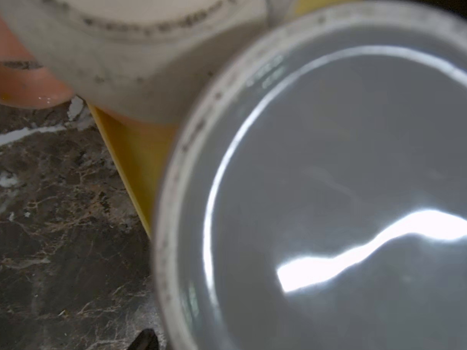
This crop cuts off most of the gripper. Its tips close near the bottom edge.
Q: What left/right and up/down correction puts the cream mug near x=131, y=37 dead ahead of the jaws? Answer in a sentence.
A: That's 21 mm left and 92 mm up.
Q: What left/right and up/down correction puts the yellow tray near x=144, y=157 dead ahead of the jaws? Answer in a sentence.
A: That's 50 mm left and 43 mm up.
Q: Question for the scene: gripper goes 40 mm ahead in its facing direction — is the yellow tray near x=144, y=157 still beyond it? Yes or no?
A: Yes.
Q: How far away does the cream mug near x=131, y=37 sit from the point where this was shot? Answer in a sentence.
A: That's 53 mm.
